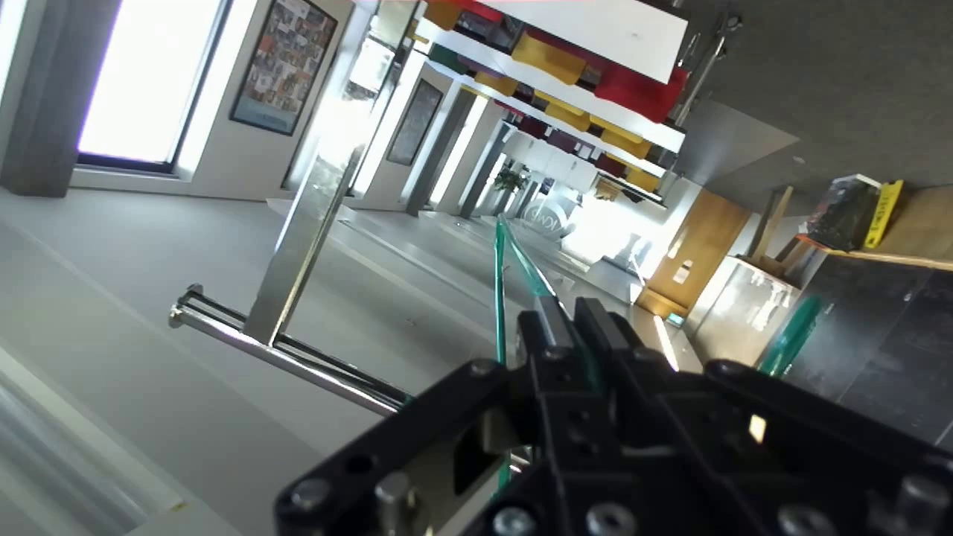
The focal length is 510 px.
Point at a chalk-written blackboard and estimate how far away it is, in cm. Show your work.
Location: (425, 101)
Edge pixels: (397, 163), (432, 85)
Span in pixels = √((432 - 397)² + (163 - 85)²) = 85 px
Real span ≈ 114.7 cm
Distance = focal length · real span / span in pixels = 510 · 114.7 / 85 = 688.2 cm
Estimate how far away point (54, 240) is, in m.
2.898
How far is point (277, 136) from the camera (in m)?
5.112
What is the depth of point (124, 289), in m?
2.737
